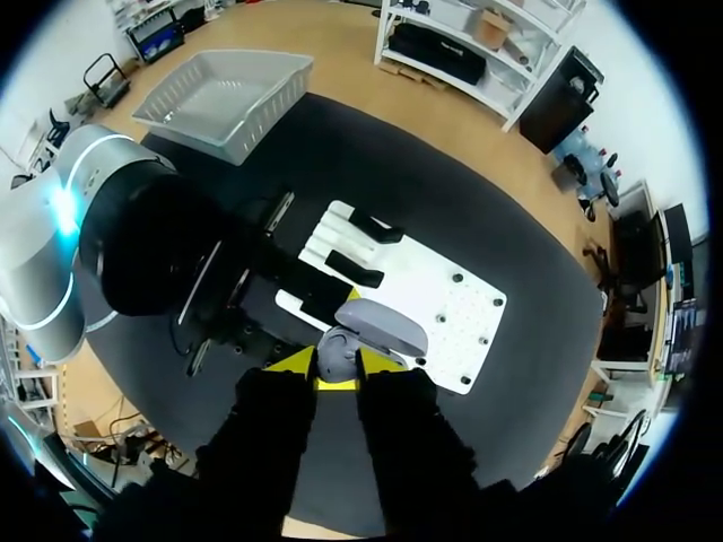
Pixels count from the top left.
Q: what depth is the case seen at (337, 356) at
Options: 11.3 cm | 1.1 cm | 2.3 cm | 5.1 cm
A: 11.3 cm
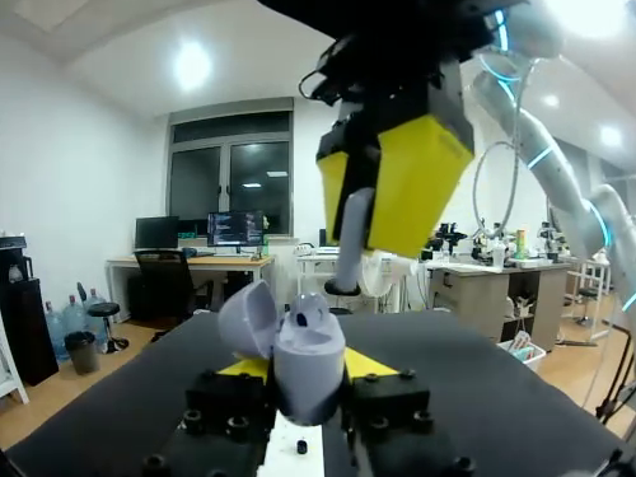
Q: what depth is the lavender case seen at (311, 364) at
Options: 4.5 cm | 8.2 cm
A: 8.2 cm
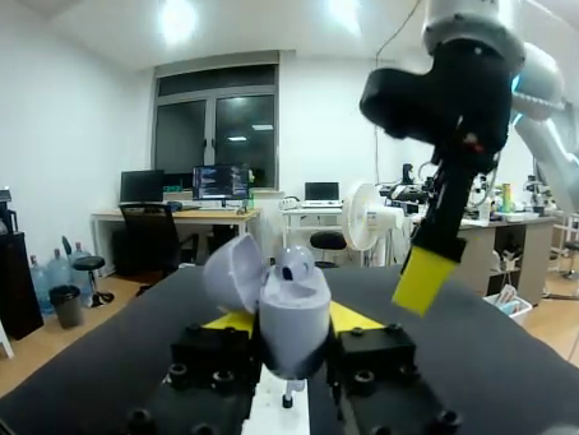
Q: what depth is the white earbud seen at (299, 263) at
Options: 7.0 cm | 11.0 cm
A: 11.0 cm
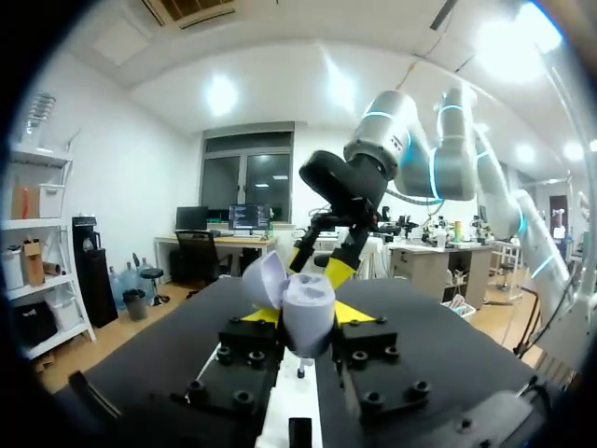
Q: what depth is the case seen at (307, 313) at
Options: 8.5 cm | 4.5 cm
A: 8.5 cm
